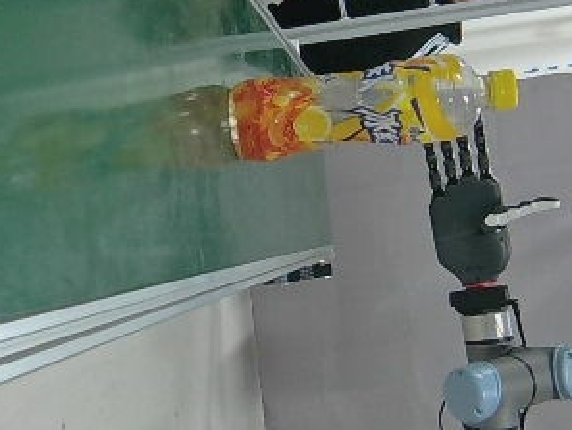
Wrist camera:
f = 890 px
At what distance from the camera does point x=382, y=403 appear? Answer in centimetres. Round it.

169 cm

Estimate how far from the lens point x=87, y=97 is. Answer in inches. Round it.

15 in

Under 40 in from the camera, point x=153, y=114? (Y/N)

Y

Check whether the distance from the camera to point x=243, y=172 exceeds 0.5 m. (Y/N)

Y

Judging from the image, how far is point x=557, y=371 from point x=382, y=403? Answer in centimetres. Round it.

53 cm

